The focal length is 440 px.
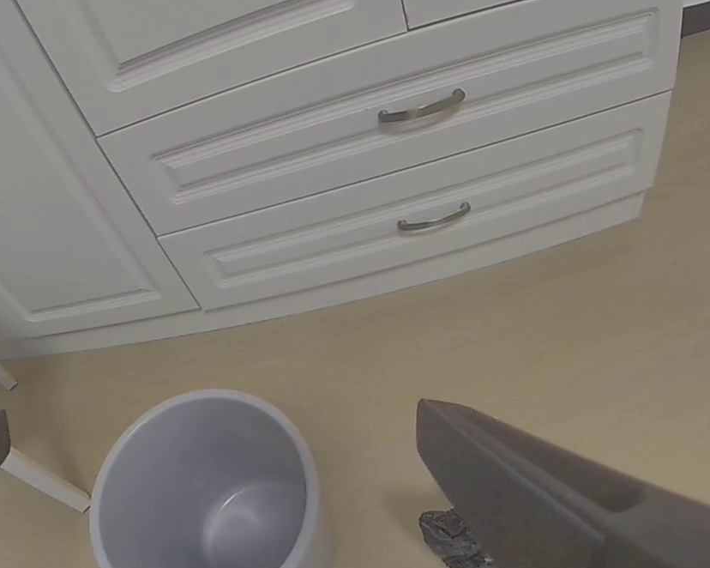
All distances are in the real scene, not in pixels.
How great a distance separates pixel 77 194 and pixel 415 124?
1.529 ft

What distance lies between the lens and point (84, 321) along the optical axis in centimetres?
72.7

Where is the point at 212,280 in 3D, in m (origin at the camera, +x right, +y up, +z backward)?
(-0.226, 0.001, -0.696)

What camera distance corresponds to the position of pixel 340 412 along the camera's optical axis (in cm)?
68.4

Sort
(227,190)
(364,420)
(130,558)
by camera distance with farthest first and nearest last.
(364,420) → (227,190) → (130,558)

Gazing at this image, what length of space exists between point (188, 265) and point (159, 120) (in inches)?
10.16

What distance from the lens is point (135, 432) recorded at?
43.5cm

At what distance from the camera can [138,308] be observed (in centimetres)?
72.0

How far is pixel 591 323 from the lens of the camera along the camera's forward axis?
70.3cm

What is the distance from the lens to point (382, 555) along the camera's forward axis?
550 mm

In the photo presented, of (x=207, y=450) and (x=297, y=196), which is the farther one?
(x=297, y=196)

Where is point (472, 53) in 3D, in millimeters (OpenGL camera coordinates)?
(152, 257, -489)

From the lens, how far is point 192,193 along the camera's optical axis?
21.96 inches

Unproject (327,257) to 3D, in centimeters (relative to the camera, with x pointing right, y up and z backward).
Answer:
(-4.2, 4.0, -70.0)

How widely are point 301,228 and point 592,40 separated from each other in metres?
0.466

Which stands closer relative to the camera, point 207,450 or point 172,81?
point 172,81

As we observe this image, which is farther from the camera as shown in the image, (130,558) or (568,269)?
(568,269)

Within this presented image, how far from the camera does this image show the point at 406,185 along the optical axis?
24.45 inches

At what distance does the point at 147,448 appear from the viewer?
0.453 metres

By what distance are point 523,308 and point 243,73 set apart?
1.841 ft

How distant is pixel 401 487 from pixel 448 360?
0.202 m

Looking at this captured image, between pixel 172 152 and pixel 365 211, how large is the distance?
28.4 centimetres

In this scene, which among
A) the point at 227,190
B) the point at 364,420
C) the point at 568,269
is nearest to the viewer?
the point at 227,190
